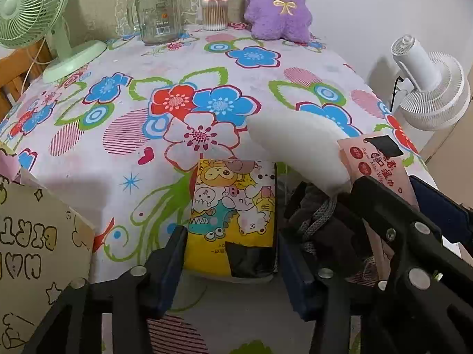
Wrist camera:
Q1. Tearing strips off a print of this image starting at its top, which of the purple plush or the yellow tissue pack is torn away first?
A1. the purple plush

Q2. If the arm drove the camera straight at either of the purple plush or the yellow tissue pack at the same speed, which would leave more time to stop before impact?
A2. the purple plush

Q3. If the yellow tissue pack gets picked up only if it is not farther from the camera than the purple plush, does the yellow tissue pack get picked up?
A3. yes

